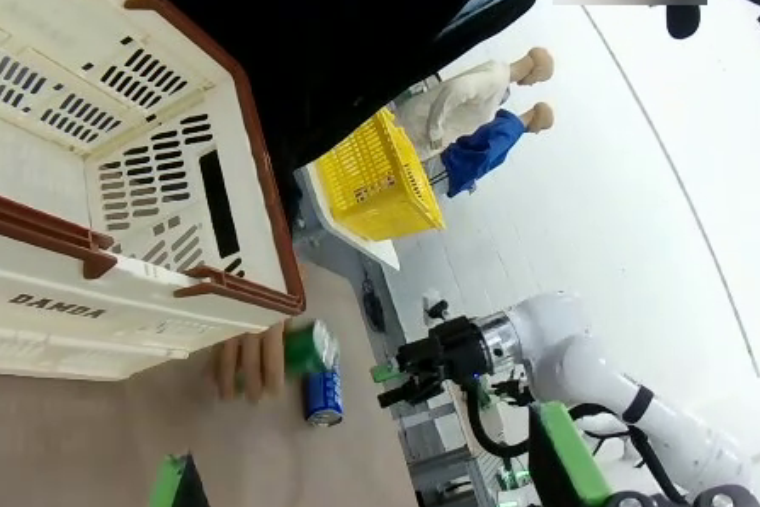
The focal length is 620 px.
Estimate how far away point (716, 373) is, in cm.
363.5
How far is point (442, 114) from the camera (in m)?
2.730
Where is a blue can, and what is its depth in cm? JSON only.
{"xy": [323, 405], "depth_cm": 88.5}
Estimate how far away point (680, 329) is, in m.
3.820
